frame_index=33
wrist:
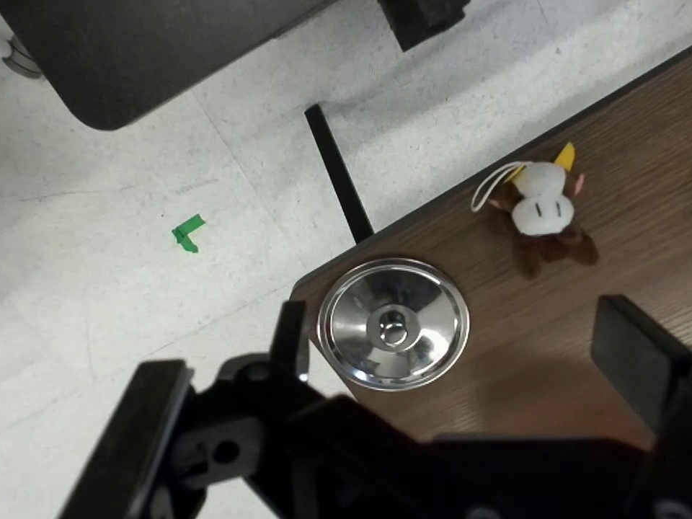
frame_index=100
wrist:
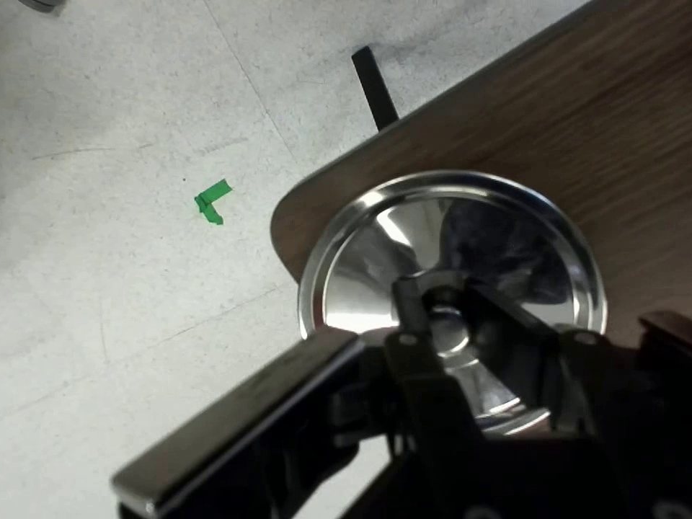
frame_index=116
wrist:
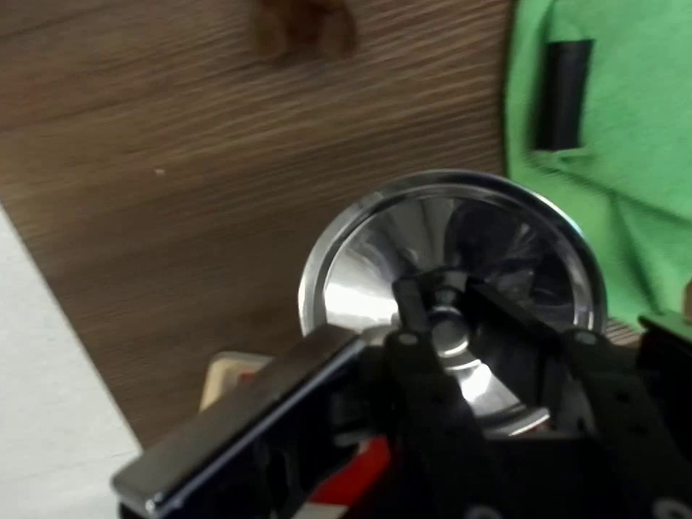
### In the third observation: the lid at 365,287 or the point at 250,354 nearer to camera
When the lid at 365,287 and the point at 250,354 are compared by distance to the camera, the closer is the lid at 365,287.

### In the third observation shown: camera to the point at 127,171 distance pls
From where the picture was taken, the point at 127,171 is about 25.6 cm away.

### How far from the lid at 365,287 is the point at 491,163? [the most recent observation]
The real-world distance between the point at 491,163 and the lid at 365,287 is approximately 11.7 cm.

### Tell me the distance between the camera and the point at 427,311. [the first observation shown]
The camera is separated from the point at 427,311 by 33.8 cm.

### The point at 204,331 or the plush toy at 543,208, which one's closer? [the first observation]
The nearer to the camera, of the plush toy at 543,208 and the point at 204,331, is the plush toy at 543,208.

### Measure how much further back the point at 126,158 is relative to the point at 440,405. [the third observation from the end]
The point at 126,158 sits deeper in the scene than the point at 440,405, by 69.7 cm.

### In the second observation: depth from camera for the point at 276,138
From the lens, the point at 276,138 is about 91.4 cm away.

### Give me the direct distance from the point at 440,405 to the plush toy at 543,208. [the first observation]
The point at 440,405 and the plush toy at 543,208 are 16.8 cm apart.

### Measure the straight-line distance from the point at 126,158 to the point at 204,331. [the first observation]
Taking depth into account, the point at 126,158 and the point at 204,331 are 41.5 cm apart.

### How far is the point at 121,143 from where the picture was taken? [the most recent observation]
The distance between the lens and the point at 121,143 is 25.0 cm.

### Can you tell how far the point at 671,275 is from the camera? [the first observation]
In camera coordinates, the point at 671,275 has a depth of 31.6 cm.

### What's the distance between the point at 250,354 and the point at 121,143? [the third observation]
Between the point at 250,354 and the point at 121,143, the distance is 13.0 cm.

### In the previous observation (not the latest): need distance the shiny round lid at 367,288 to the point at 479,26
A string stretched from the shiny round lid at 367,288 to the point at 479,26 would measure 72.2 cm.

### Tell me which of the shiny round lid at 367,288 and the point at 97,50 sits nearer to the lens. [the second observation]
The nearer to the camera, of the shiny round lid at 367,288 and the point at 97,50, is the shiny round lid at 367,288.

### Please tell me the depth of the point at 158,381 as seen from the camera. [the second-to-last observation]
In camera coordinates, the point at 158,381 has a depth of 116.6 cm.

